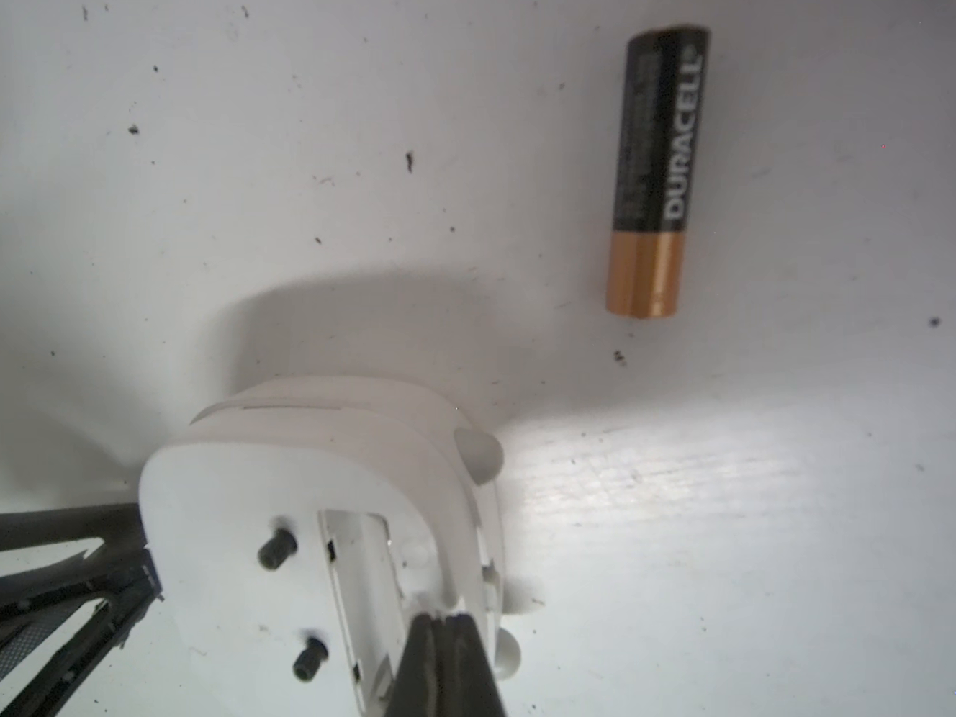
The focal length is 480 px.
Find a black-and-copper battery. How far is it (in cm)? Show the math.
Pixel: (666, 56)
Edge pixels: (618, 166), (691, 174)
Apparent size = √((691 - 618)² + (174 - 166)²) = 73 px
True size ≈ 1.3 cm
Depth = focal length × true size / apparent size = 480 × 1.3 / 73 = 8.5 cm
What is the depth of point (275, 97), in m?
0.124
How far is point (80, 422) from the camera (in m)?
0.186
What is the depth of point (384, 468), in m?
0.100
